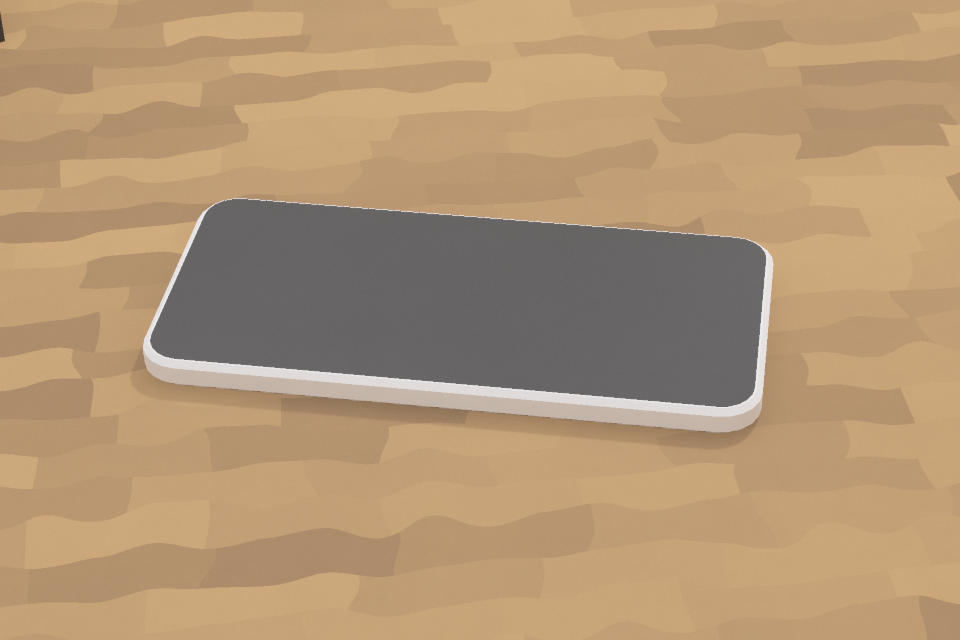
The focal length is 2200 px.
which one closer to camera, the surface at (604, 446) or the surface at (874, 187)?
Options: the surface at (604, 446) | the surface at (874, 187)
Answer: the surface at (604, 446)
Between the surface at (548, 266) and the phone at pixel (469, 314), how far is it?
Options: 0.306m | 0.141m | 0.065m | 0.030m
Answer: 0.030m
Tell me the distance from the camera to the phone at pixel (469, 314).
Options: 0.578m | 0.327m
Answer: 0.578m
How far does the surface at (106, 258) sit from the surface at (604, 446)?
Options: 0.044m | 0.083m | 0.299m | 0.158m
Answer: 0.158m
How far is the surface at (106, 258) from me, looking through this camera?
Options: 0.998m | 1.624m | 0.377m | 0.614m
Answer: 0.614m
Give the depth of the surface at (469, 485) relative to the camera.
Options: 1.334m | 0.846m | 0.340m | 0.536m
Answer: 0.536m
